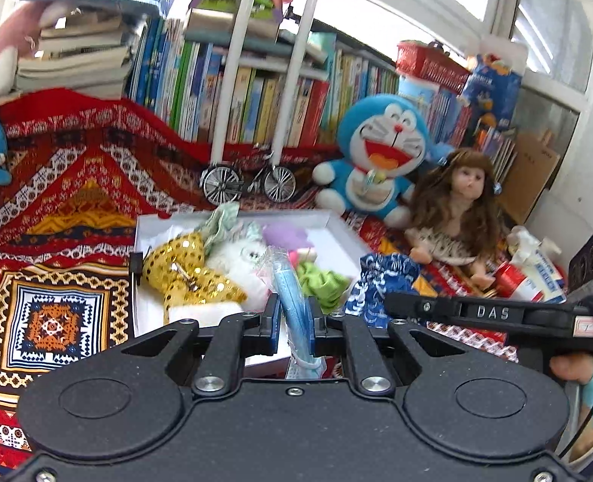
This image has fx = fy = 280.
- Depth to the Doraemon plush seen at (380,153), please.
A: 459 mm
B: 242 mm
- A
- How far does the camera sit from the point at (438,150)?
A: 269 mm
B: 566 mm
- B
- If I'm looking through this camera, how far away is the long-haired doll seen at (456,207)?
A: 120 mm
B: 239 mm
C: 473 mm
- C
